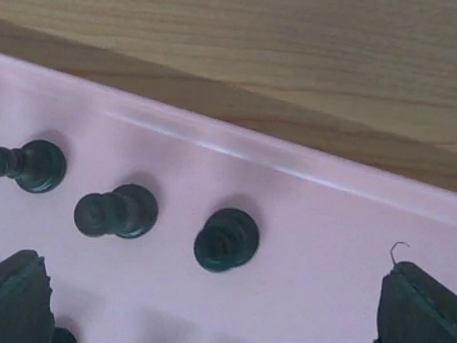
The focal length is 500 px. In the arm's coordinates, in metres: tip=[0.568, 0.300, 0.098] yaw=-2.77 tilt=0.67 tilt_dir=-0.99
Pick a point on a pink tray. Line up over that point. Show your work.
Pink tray: pixel (282, 325)
Where the gripper would land: (254, 255)
Error right in the image ~ 0.008 m
Error up in the image ~ -0.023 m
Image right, in the arm's axes = (cos(yaw), sin(yaw)) = (cos(-2.77), sin(-2.77)) = (-0.932, -0.363)
Image up, in the arm's axes = (-sin(yaw), cos(yaw)) = (0.363, -0.932)
Move = error right * image right + error up * image up = 0.008 * (-0.932, -0.363) + (-0.023) * (0.363, -0.932) = (-0.016, 0.019) m
Target = tip + move = (0.568, 0.300) + (-0.016, 0.019) = (0.552, 0.319) m
Distance to move = sqrt((-0.016)**2 + 0.019**2) = 0.025 m
Already lined up (within 0.02 m)? 0.025 >= 0.02, so no
